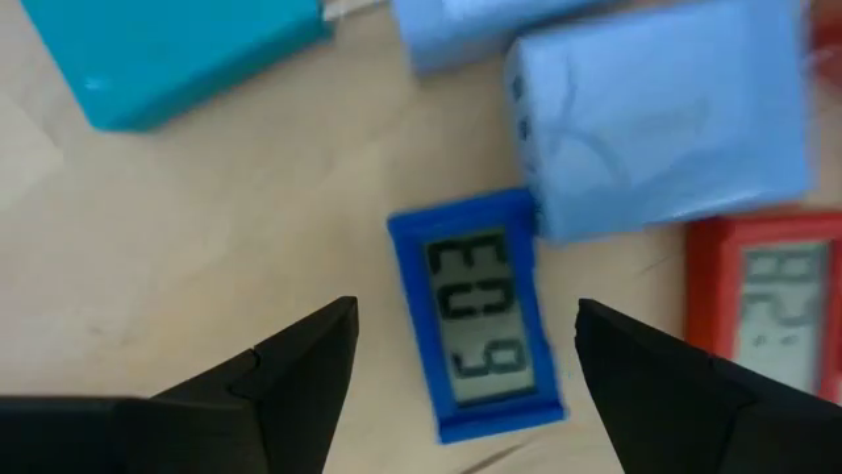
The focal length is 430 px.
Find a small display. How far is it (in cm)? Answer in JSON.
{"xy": [480, 316], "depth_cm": 10.9}
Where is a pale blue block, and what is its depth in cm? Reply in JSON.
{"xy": [658, 132], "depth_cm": 8.9}
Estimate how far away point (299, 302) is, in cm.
12.4
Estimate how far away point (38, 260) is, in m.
0.123
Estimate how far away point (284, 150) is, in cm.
11.6
